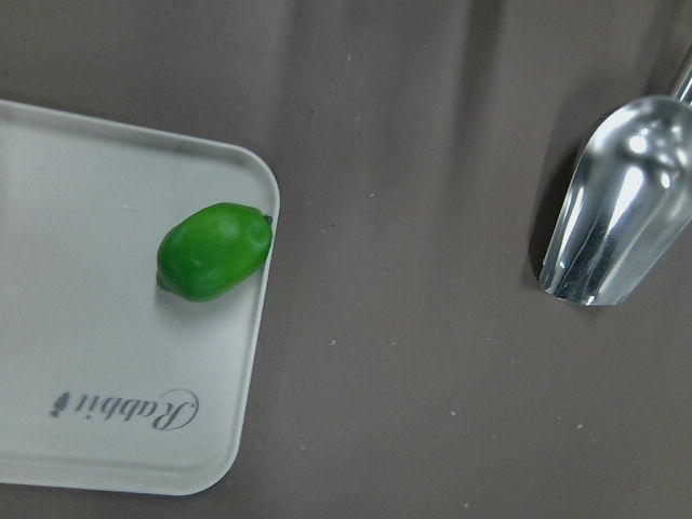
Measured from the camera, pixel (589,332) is 0.38 m away.
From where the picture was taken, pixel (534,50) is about 0.36 m away.
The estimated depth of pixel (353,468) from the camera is 0.35 m.
